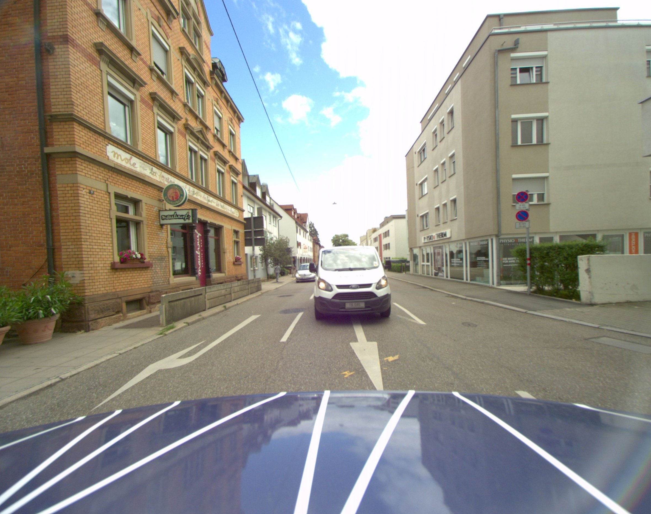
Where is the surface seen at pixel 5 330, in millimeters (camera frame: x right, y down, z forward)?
(-5848, 1347, 4567)

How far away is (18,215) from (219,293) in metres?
5.27

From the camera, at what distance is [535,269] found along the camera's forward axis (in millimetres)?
9097

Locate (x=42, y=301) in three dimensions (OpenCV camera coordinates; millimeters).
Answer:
(-5807, 921, 5155)

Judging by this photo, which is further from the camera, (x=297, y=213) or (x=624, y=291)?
(x=297, y=213)

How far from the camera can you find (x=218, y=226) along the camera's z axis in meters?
13.3

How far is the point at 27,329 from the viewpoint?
5128 millimetres

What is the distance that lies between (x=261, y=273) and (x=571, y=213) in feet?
80.5

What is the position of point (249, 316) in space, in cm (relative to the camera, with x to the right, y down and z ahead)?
(-252, 200, 825)

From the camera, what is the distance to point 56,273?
6.08 m

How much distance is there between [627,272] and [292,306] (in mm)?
10170

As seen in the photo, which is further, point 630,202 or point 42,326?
point 630,202

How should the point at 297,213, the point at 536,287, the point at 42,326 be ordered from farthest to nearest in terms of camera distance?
the point at 297,213 > the point at 536,287 > the point at 42,326

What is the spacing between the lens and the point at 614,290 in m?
6.72

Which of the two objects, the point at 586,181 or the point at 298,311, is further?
the point at 586,181

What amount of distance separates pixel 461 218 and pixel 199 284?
1446cm

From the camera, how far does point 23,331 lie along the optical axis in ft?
16.7

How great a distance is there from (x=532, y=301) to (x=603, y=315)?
1.97m

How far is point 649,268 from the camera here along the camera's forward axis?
6778mm

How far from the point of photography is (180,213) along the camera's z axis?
10032 mm

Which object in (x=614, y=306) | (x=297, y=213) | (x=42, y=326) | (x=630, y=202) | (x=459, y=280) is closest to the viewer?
(x=42, y=326)

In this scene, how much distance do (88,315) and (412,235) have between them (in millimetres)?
22941

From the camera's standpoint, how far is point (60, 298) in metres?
5.60
